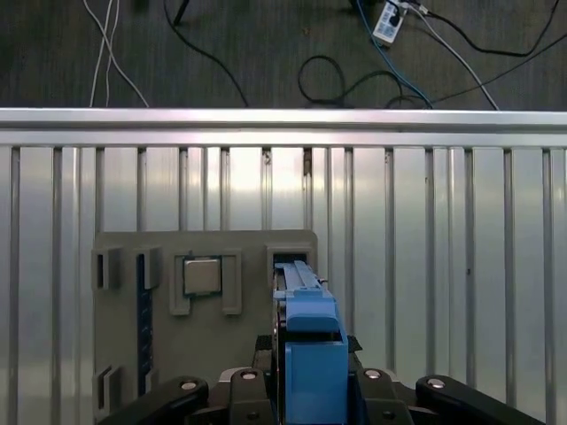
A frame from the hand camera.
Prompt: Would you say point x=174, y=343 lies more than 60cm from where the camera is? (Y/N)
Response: N

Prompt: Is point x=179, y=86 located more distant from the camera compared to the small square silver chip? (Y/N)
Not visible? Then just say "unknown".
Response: Y

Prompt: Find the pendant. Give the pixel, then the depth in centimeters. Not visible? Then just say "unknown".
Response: unknown

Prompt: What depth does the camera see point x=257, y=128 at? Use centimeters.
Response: 34.1cm

